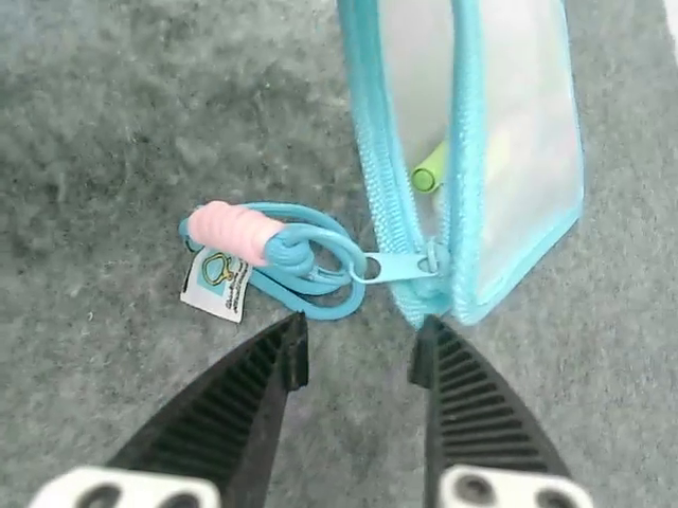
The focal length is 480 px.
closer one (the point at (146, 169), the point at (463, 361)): the point at (463, 361)
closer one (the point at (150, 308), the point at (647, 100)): the point at (150, 308)
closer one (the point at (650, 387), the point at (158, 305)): the point at (158, 305)
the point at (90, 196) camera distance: 0.18 m
